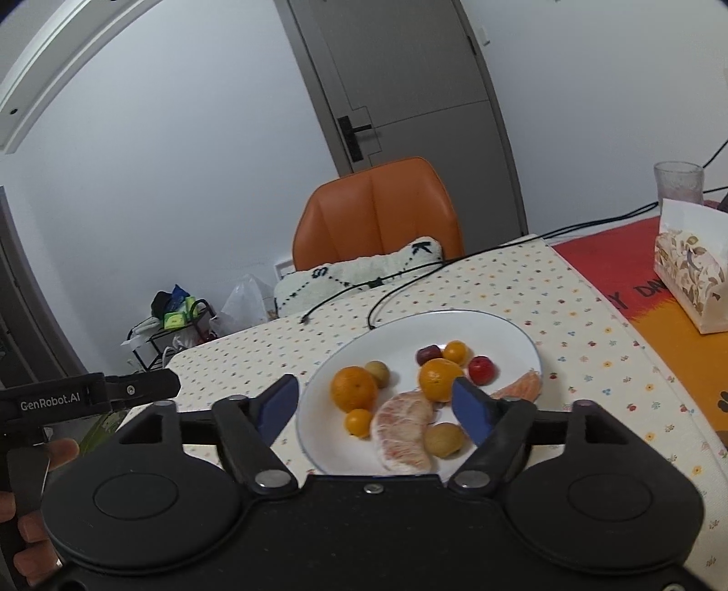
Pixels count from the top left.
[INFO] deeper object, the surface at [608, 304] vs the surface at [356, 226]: The surface at [356, 226].
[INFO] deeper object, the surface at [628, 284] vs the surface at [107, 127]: The surface at [107, 127].
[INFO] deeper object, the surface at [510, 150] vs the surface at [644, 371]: The surface at [510, 150].
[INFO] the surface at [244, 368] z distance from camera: 45.6 cm.
